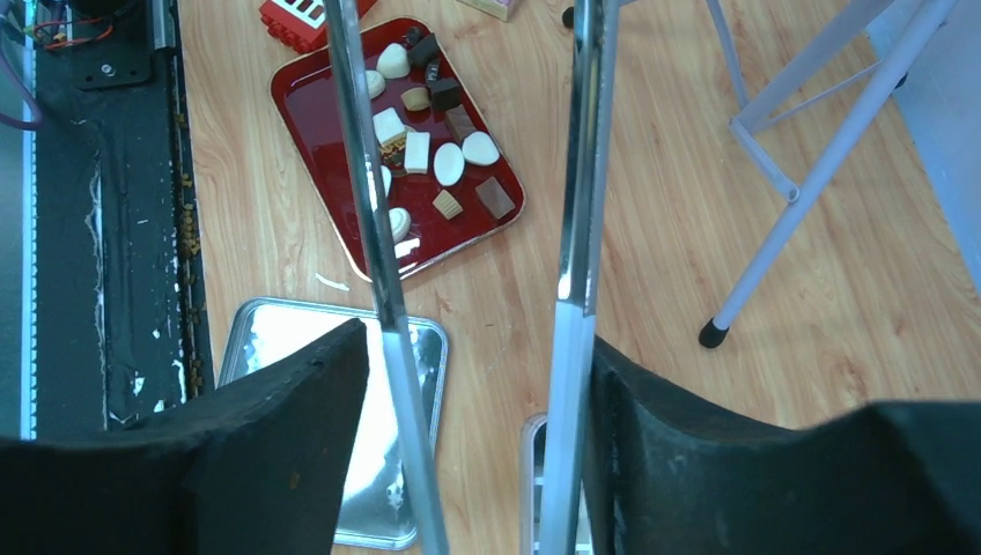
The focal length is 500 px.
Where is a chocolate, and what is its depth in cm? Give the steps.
Position in the image: (492, 195)
Opposite edges: (483, 182), (506, 214)
Apparent size = √((506 − 483)² + (214 − 182)²) = 39 px
Physical size ≈ 3.6 cm
Depth = focal length × physical size / apparent size = 500 × 3.6 / 39 = 46.2 cm
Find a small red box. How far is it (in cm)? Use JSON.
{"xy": [297, 22], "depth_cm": 46.4}
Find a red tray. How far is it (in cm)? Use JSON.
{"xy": [304, 89], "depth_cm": 48.0}
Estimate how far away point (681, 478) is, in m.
0.061
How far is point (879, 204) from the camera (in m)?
0.485
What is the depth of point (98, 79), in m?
0.468
